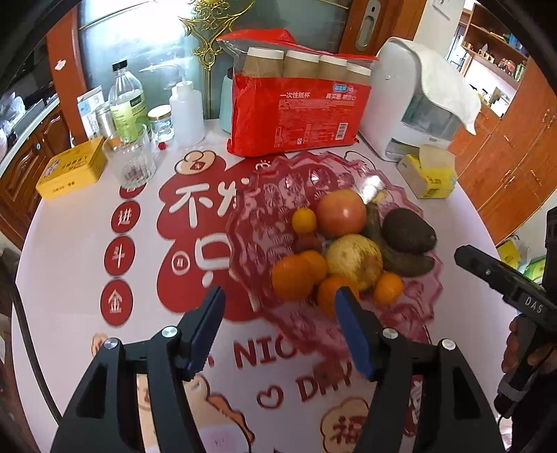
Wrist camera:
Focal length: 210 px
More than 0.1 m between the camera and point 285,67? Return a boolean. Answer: True
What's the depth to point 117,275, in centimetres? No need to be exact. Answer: 23
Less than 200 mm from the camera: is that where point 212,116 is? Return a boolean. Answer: False
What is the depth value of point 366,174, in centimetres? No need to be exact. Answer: 30
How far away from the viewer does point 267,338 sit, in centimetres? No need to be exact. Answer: 22
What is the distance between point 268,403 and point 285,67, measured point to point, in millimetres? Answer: 450
